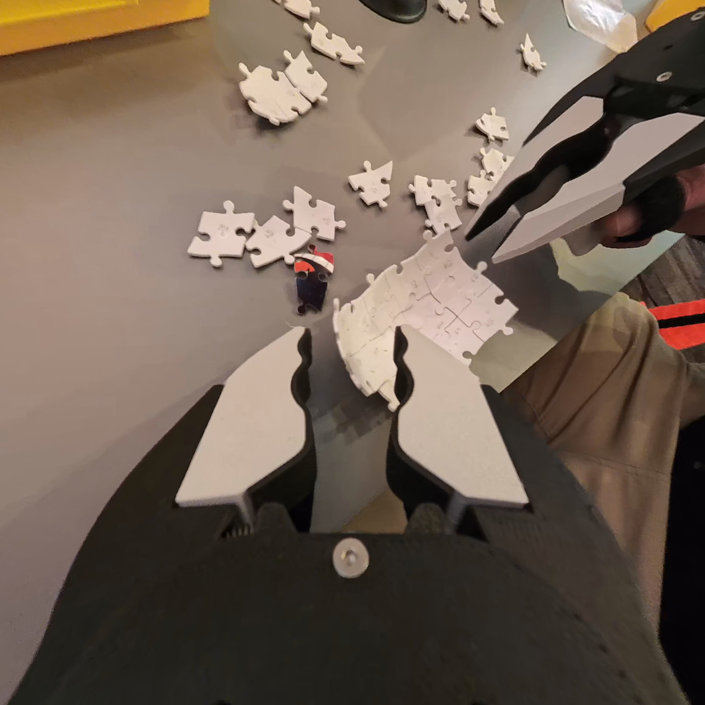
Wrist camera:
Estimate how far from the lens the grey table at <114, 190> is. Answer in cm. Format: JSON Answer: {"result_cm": 15.5}
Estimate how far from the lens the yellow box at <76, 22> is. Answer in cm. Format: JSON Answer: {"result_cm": 15.2}
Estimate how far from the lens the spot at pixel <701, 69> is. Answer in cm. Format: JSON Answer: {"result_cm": 14.4}
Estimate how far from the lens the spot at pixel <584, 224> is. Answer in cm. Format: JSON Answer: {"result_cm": 16.4}
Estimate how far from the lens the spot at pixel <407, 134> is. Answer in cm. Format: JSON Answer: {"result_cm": 23.6}
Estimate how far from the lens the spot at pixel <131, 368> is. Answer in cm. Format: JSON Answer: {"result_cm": 14.2}
